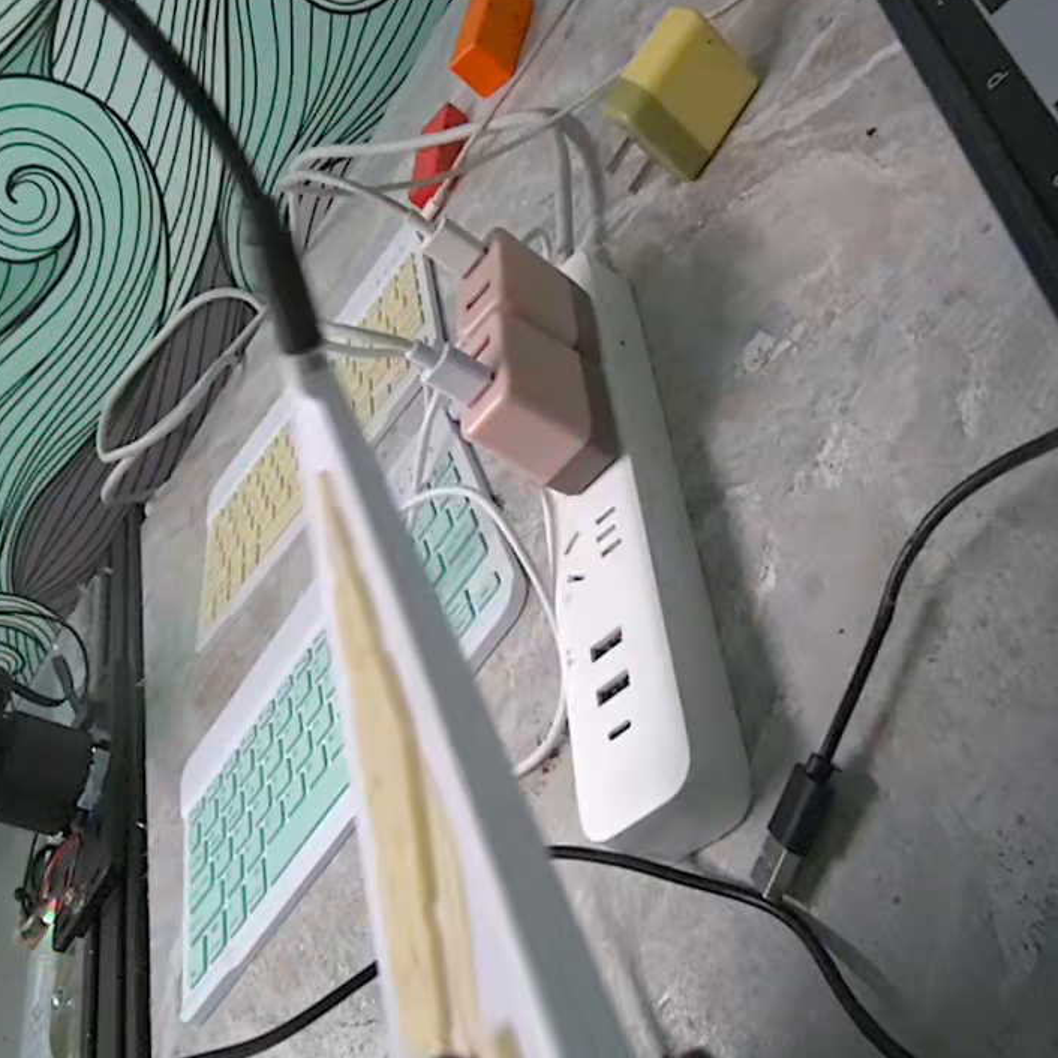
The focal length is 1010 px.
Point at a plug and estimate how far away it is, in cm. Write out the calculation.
Pixel: (803, 800)
Edge pixels: (763, 893), (826, 757)
Size in the image = √((826 − 763)² + (893 − 757)²) = 150 px
Real size ≈ 3.5 cm
Depth = focal length × real size ÷ size in the image = 1010 × 3.5 ÷ 150 = 23.6 cm
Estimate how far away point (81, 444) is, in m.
0.846
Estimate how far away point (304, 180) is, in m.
0.786
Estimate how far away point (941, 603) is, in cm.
23.9
